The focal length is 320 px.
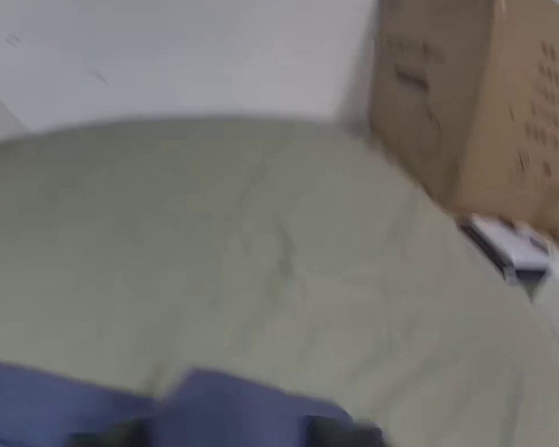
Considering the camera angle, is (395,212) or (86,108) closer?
(395,212)

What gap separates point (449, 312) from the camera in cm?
38.8

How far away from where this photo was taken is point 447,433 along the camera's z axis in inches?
9.60

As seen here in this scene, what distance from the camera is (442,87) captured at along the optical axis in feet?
2.00

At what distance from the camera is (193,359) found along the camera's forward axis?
0.29 meters

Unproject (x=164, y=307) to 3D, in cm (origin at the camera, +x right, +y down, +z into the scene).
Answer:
(-12.9, 9.3, 34.0)

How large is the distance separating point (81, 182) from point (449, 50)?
820 mm

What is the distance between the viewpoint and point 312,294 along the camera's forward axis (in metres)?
0.39

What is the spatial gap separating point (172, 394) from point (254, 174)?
0.51 m

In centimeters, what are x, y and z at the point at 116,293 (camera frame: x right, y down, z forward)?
(-19.6, 8.0, 35.0)

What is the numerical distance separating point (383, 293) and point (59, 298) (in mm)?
413

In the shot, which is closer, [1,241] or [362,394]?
[362,394]

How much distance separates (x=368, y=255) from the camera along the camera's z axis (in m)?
0.47

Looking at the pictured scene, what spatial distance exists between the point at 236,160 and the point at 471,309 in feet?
1.86

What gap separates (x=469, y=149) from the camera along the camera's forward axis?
1.831 feet

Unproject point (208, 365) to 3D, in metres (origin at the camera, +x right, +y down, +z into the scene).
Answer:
(-0.066, 0.135, 0.282)

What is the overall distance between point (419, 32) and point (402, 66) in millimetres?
126

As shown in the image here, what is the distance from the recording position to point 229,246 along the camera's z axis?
45.1 cm

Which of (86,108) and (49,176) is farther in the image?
(86,108)

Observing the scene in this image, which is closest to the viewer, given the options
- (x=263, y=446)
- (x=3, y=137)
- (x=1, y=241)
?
(x=263, y=446)

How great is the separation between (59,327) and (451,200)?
0.70 meters

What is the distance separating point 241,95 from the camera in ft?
3.48

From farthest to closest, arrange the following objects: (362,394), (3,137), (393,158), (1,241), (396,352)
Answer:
(3,137)
(393,158)
(1,241)
(396,352)
(362,394)
